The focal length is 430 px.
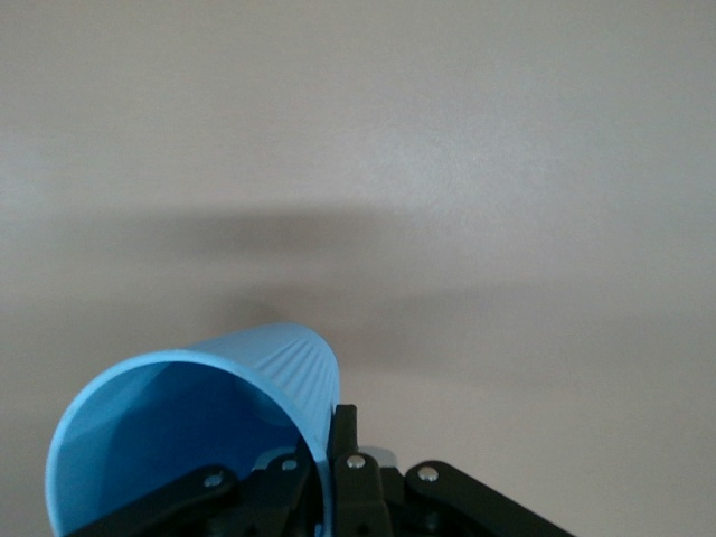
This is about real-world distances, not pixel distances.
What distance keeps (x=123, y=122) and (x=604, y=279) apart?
0.328m

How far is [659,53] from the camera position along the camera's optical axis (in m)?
0.261

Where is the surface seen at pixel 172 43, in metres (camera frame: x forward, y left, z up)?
(0.264, 0.116, 0.140)

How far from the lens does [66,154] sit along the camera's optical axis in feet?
0.902

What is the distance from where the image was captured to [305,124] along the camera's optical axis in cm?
27.2

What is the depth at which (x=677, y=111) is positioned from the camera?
26.6 centimetres

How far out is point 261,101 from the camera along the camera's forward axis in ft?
0.885

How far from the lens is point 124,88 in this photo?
26.9 cm

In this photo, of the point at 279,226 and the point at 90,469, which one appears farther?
the point at 279,226

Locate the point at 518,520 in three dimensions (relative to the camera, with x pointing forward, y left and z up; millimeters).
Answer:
(92, -34, -54)

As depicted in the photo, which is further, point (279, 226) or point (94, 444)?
point (279, 226)

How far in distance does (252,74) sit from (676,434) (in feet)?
1.234

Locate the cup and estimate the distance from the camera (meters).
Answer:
[190,431], 0.182 meters

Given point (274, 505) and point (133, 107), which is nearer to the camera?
point (274, 505)

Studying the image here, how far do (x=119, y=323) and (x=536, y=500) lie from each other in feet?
1.055

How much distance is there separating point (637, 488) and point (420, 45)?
0.340 metres

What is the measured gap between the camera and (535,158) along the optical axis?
0.273 meters

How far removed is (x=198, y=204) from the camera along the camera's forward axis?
0.281 m
